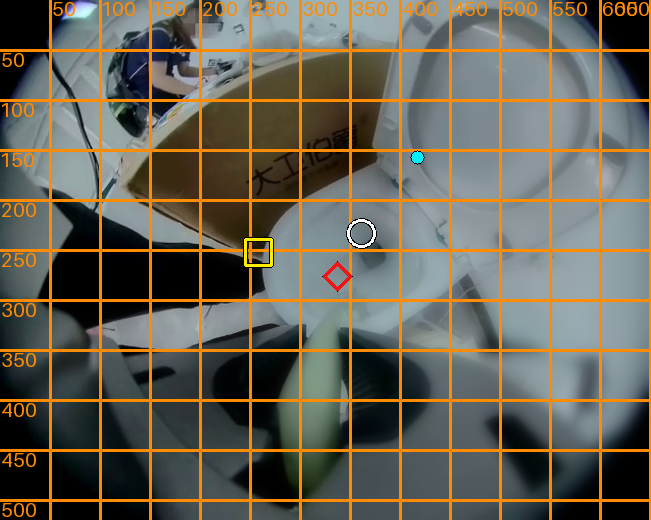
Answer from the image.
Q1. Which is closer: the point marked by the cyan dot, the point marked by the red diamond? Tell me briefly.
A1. It's the point marked by the cyan dot.

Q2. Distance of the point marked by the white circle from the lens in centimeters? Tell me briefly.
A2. It's roughly 49.3 cm from the lens.

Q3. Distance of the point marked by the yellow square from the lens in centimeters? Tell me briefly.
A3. Estimated at 65.3 cm.

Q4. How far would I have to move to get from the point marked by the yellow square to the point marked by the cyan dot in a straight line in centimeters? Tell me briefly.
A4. I get 64.9 cm.

